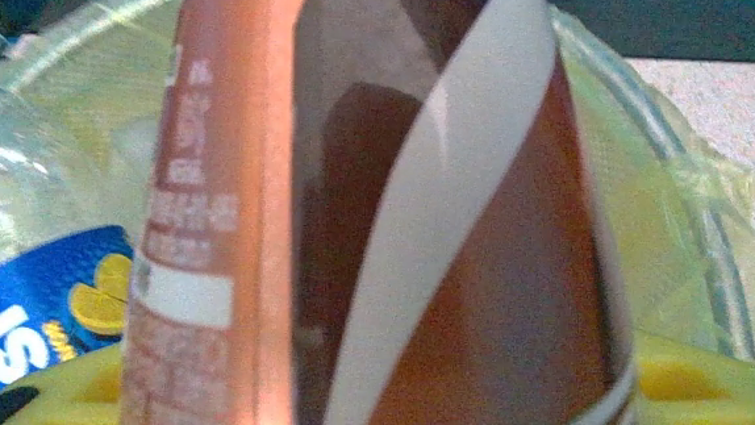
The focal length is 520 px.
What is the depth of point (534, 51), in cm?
6.0
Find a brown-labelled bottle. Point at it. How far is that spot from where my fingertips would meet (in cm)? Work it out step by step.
Where the fingertips would meet: pixel (396, 332), depth ~ 9.3 cm
Brown-labelled bottle: pixel (376, 266), depth ~ 5.1 cm
Forward = object depth - fingertip depth = 5.1 - 9.3 = -4.2 cm
Right of the fingertips ~ -0.3 cm
Down from the fingertips ~ -2.2 cm
Straight-line distance = sqrt(forward**2 + right**2 + down**2) = sqrt((-4.2)**2 + (-0.3)**2 + (-2.2)**2) = 4.8 cm
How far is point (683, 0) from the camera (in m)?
0.42
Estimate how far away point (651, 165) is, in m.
0.14
